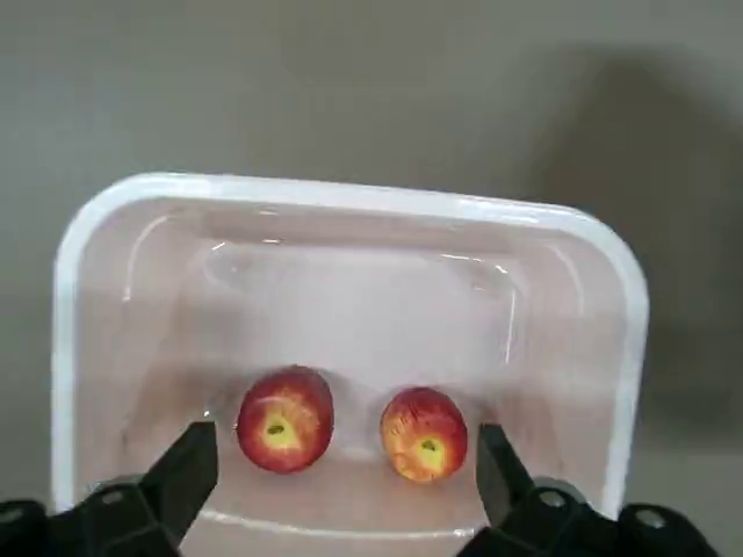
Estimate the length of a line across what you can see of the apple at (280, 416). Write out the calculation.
Physical size: about 6.9 cm
Opposite edges: (242, 406), (331, 431)
Size in the image = sqrt((331 - 242)^2 + (431 - 406)^2) = 92 px
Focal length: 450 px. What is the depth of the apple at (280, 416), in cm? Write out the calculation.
Distance = focal length * physical size / size in the image = 450 * 6.9 / 92 = 33.8 cm
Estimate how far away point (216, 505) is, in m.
0.330
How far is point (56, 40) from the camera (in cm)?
36.4
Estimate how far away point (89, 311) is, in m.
0.248
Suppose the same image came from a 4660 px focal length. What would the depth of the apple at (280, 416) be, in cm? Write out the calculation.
Distance = focal length * physical size / size in the image = 4660 * 6.9 / 92 = 349.5 cm
